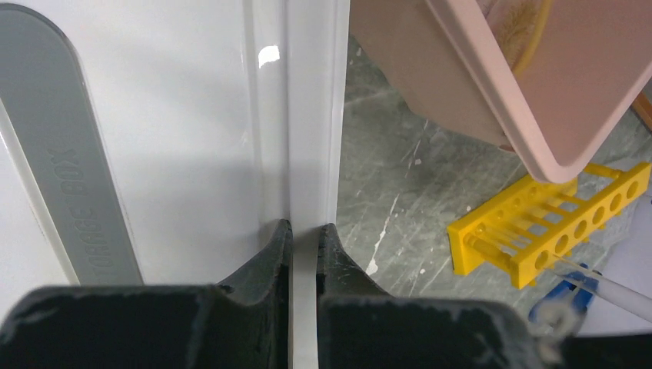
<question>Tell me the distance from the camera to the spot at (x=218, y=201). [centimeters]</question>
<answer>16.8</answer>
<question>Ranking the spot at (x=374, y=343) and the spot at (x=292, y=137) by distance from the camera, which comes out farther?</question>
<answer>spot at (x=292, y=137)</answer>
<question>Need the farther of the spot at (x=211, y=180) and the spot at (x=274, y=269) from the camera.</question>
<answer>spot at (x=211, y=180)</answer>
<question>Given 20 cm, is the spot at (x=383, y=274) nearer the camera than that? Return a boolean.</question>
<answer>False</answer>
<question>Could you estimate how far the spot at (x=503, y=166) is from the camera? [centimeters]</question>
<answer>40.9</answer>
